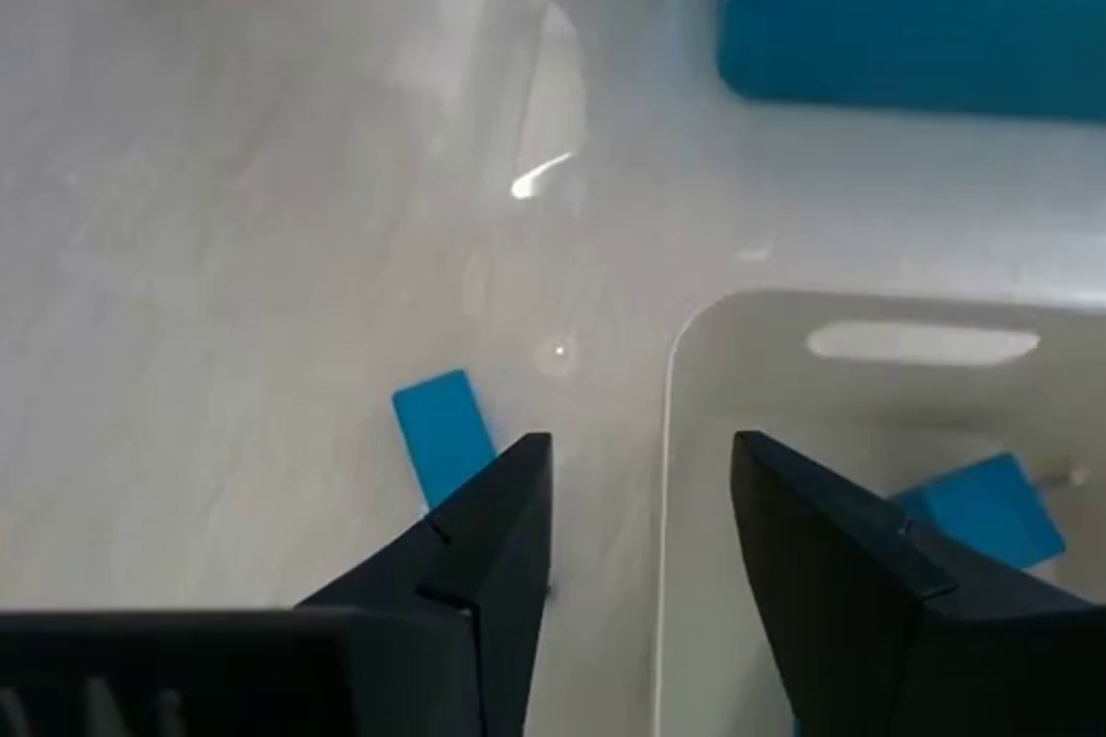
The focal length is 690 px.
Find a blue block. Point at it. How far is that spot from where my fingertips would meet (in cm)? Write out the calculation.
Where the fingertips would meet: at (659, 470), depth ≈ 10.9 cm
Blue block: at (444, 436), depth ≈ 20.7 cm
Ahead = object depth - fingertip depth = 20.7 - 10.9 = 9.8 cm
Right of the fingertips ≈ -5.5 cm
Down from the fingertips ≈ 0.7 cm
Straight-line distance = √(ahead² + right² + down²) = √(9.8² + (-5.5)² + 0.7²) = 11.3 cm
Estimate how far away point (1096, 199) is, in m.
0.265
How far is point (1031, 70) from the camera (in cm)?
25.0
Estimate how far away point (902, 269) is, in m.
0.251
